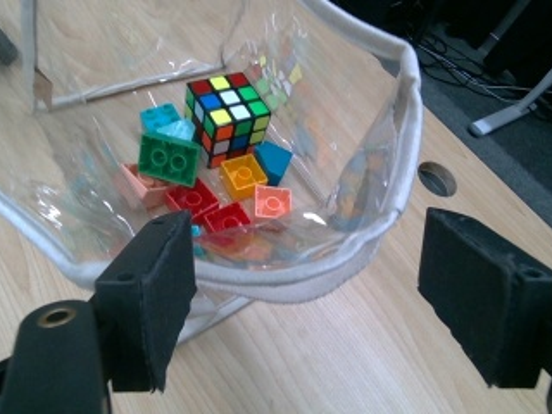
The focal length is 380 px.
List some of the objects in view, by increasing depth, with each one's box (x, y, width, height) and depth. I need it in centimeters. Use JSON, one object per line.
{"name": "red toy block", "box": [121, 164, 48, 45], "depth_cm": 28.2}
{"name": "teal toy block", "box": [138, 131, 62, 57], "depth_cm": 29.4}
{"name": "red toy block", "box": [164, 178, 55, 46], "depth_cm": 30.6}
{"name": "red toy block", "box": [204, 202, 46, 31], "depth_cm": 30.7}
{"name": "rubik's cube", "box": [185, 72, 86, 95], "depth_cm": 31.1}
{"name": "red toy block", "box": [254, 185, 38, 34], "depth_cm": 32.2}
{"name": "blue toy block", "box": [155, 119, 40, 22], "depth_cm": 32.5}
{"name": "teal toy block", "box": [140, 104, 41, 29], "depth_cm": 33.5}
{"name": "blue toy block", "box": [254, 141, 39, 45], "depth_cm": 33.5}
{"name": "orange toy block", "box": [221, 154, 46, 48], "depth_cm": 33.6}

